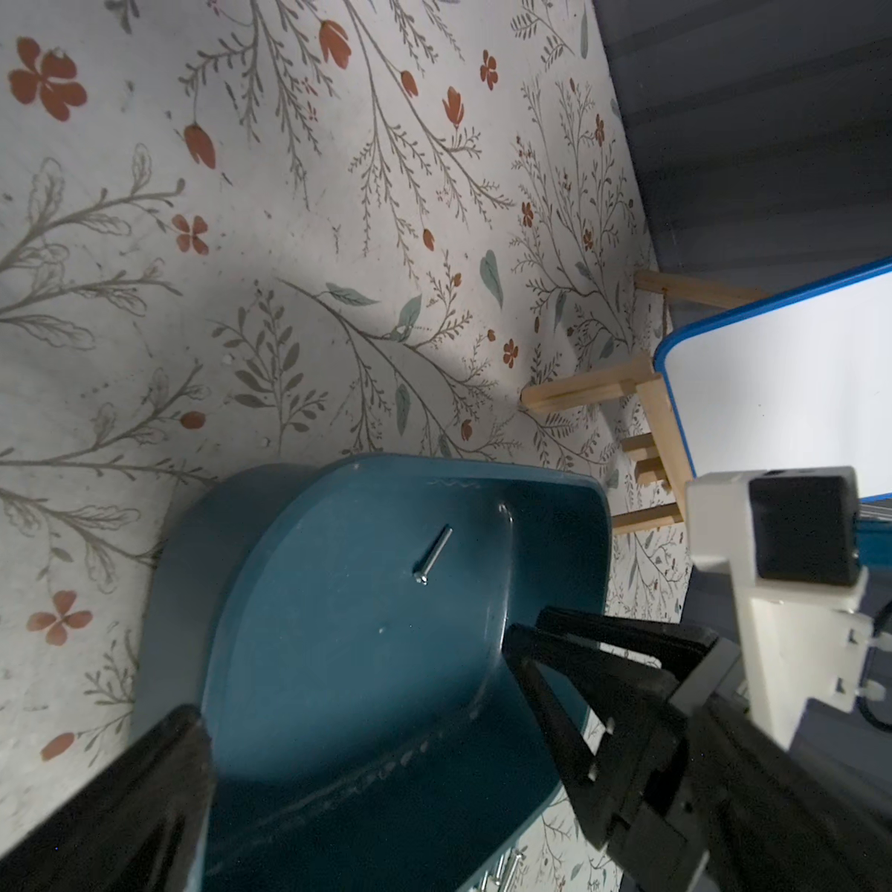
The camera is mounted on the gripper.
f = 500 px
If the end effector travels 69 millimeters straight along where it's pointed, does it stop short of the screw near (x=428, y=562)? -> yes
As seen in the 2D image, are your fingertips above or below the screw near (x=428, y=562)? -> below
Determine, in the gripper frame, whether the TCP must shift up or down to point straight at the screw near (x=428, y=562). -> down
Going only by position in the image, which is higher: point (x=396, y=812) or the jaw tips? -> the jaw tips
